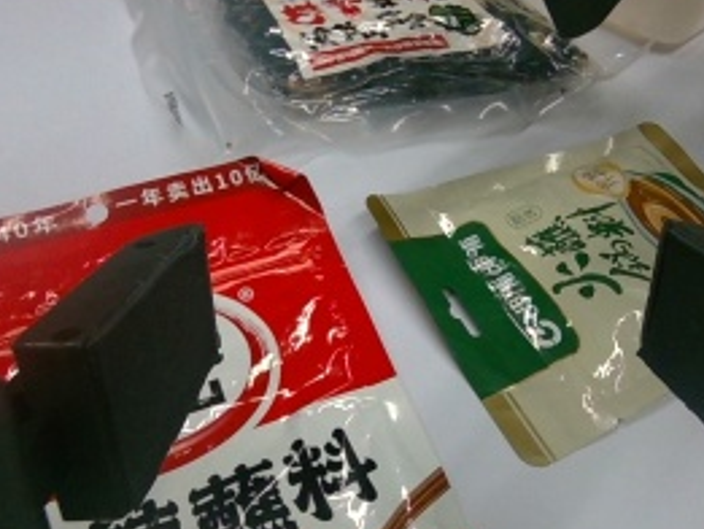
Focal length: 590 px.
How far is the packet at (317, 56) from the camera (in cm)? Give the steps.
Physical size: about 24.9 cm
Edges: (138, 63), (575, 48)
Apparent size = sqrt((575 - 138)^2 + (63 - 48)^2) = 437 px
Depth = focal length * physical size / apparent size = 590 * 24.9 / 437 = 33.6 cm
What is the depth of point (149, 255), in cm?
9.0
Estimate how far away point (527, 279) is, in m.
0.240
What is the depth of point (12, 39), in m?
0.324
